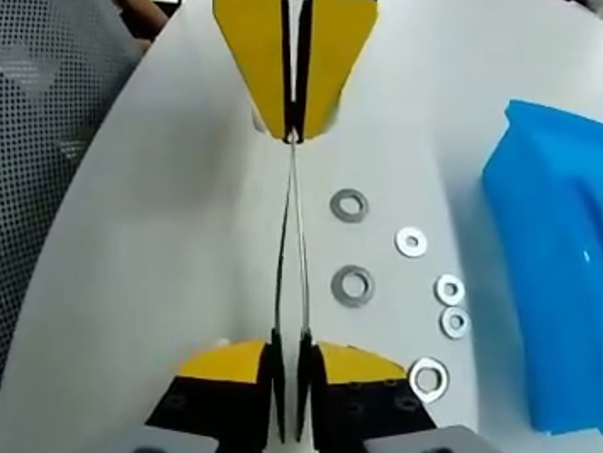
Which of these is closer to the viewer: point <199, 168> or point <449, 24>? Point <199, 168>.
Quick one: point <554, 75> nearer the lens than point <75, 413>? Nope.
Looking at this photo, what's the depth of point <119, 162>, in centimetres? No need to be exact. 18 centimetres.
How far apart, point to point, are point <119, 162> and point <48, 243>, in centimetres? No need to be exact. 6 centimetres.
Could you check if point <7, 160> is closer to the camera than 10 centimetres? Nope.
Point <48, 243>: more than 8 centimetres from the lens or not? Yep.
